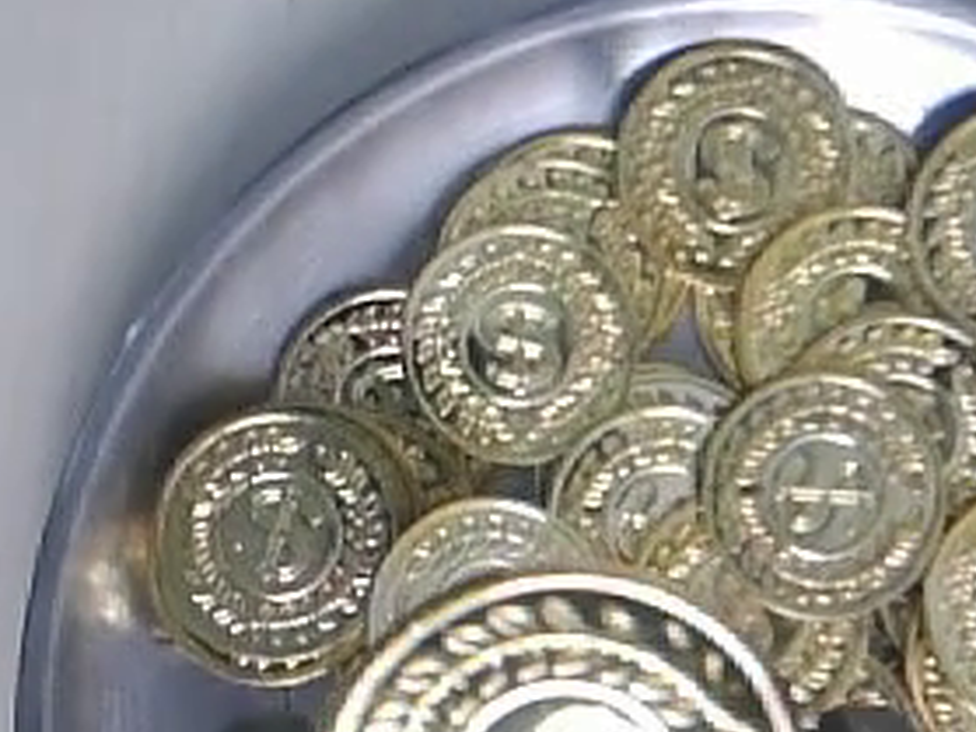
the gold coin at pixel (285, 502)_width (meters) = 0.031
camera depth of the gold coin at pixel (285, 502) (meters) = 0.241
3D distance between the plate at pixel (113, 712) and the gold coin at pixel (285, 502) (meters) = 0.038
